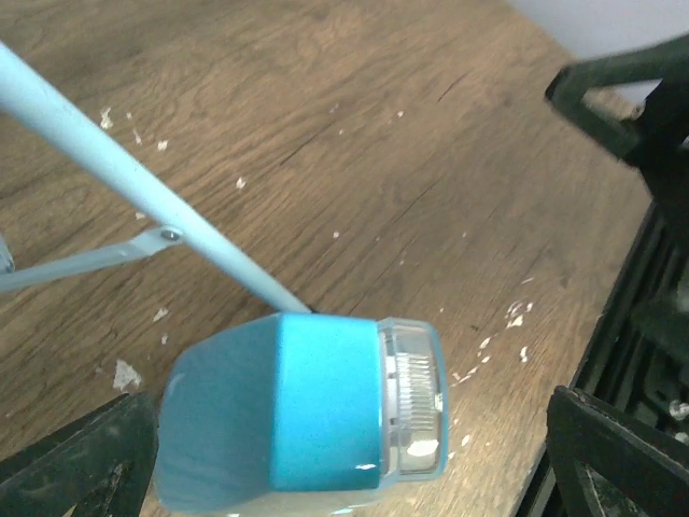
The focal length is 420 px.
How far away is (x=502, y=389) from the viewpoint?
328 mm

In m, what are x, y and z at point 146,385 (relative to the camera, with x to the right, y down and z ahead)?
(-0.125, 0.076, 0.259)

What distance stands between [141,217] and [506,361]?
0.300 metres

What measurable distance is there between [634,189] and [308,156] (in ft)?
1.232

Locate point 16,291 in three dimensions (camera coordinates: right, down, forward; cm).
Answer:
(-20.7, 1.8, 25.9)

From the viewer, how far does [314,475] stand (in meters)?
0.085

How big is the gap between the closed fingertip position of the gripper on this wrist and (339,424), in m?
0.007

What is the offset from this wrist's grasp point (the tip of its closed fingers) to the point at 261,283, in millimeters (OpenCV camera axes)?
(-46, -24, 123)

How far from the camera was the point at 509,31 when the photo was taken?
525 millimetres

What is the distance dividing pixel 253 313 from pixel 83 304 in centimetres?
10.7

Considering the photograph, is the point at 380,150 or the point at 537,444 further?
the point at 380,150

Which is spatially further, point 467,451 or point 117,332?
point 467,451

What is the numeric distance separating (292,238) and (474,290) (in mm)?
158

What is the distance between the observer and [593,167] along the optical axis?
1.531 ft

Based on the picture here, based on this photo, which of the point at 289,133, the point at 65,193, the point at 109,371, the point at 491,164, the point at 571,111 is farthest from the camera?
the point at 491,164

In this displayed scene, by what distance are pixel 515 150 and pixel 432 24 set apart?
182 millimetres

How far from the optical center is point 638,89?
55.8 cm

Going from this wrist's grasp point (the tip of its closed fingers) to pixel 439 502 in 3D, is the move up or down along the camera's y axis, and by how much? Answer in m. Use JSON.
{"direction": "down", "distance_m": 0.127}

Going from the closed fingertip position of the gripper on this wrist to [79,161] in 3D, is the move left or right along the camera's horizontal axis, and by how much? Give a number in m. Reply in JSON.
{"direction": "left", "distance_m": 0.082}

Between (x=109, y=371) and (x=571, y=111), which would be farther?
(x=109, y=371)

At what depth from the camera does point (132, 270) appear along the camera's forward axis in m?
0.284

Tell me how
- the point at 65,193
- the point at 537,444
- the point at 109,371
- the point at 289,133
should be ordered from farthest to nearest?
the point at 289,133 → the point at 537,444 → the point at 65,193 → the point at 109,371

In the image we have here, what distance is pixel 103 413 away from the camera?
0.079 m

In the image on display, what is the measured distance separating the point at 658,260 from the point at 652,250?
0.012m

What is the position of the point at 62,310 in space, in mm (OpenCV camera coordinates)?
(-180, 31, 262)

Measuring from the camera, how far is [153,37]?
36.6cm

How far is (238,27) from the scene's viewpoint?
1.306ft
